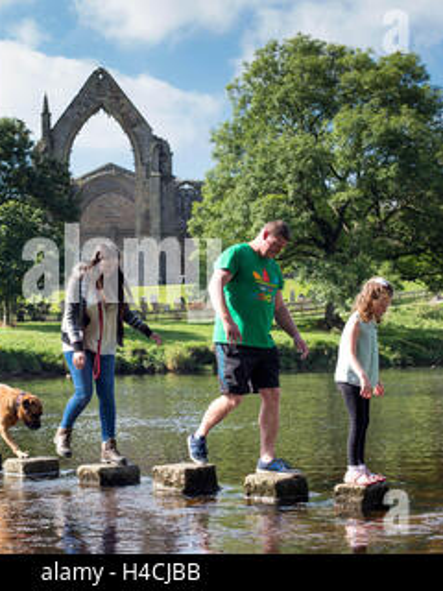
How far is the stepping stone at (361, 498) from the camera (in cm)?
713.7
